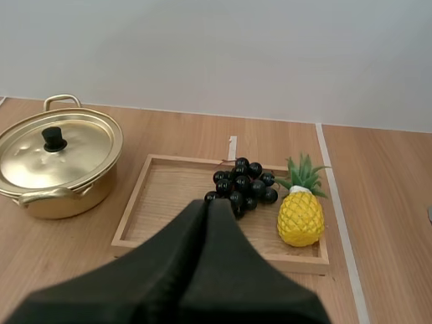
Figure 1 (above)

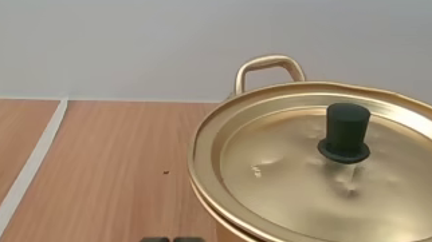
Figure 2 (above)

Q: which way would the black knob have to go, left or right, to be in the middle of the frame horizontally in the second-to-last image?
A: Right.
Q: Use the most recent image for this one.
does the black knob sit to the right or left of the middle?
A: Right.
